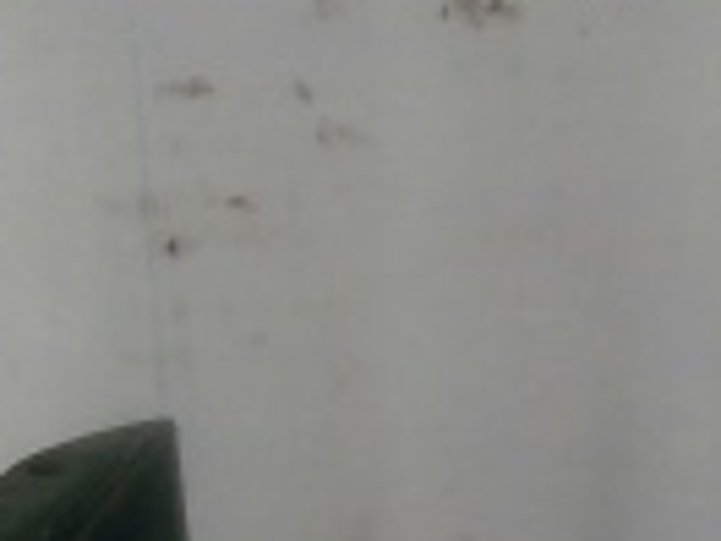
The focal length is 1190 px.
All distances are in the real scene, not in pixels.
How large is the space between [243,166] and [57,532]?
0.17m

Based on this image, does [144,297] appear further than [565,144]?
Yes

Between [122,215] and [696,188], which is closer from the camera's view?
[696,188]

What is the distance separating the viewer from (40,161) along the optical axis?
25.7 cm

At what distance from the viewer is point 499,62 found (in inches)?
9.25

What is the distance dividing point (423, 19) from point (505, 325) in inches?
2.43

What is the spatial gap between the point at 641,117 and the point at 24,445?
14.9 centimetres

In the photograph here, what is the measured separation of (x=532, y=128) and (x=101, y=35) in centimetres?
8.7

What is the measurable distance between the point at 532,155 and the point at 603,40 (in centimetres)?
2.6

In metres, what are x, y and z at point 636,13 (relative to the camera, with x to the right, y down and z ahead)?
(0.053, -0.049, 0.228)

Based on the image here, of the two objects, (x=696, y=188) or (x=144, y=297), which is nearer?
(x=696, y=188)

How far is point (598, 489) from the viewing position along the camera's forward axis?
24.2 cm

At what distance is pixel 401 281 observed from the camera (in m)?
0.24

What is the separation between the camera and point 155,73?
0.25m

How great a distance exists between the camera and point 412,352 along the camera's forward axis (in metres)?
0.25

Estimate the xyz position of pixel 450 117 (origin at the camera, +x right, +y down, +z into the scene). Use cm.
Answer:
(1.8, -3.0, 23.8)

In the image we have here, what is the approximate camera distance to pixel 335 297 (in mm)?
248

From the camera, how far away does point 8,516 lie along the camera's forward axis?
0.08m

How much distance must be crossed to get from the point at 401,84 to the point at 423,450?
2.94 inches

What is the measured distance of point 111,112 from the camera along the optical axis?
0.25 metres

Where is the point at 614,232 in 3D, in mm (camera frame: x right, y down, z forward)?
(51, -8, 234)
